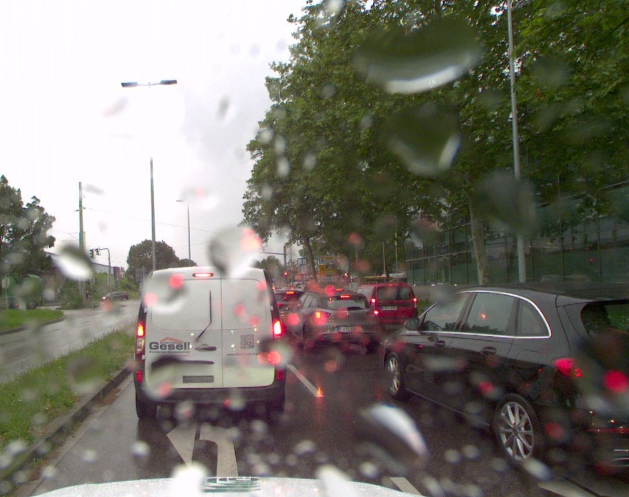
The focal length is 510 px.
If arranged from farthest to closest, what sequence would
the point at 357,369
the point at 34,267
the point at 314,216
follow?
the point at 314,216 > the point at 34,267 > the point at 357,369

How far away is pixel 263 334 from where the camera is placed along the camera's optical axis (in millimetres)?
5586

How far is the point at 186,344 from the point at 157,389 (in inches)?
22.3

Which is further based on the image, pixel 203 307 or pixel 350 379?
pixel 350 379

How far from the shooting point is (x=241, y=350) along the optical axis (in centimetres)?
551

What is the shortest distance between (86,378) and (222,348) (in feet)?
9.56

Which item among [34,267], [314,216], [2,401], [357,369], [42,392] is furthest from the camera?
[314,216]

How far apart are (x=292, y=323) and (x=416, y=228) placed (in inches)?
1025

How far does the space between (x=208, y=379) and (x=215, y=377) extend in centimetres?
8

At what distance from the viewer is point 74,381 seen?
683cm

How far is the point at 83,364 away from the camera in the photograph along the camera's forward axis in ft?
25.8

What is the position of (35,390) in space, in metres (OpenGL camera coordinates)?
(-3.56, -1.80, -5.96)

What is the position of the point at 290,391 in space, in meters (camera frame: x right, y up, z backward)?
(-0.25, -1.52, -5.51)

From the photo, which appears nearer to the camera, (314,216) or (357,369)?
(357,369)

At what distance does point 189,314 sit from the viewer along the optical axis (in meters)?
5.41

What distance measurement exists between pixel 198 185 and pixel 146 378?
85.7 inches

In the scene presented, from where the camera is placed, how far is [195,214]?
5534 millimetres

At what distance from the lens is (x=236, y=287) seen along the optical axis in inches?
219

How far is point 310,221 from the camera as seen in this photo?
39.2 m

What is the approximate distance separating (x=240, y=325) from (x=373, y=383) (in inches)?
266

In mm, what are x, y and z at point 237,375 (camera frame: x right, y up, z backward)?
(-820, -1365, -5448)

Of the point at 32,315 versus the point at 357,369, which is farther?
the point at 32,315

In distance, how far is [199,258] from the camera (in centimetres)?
552
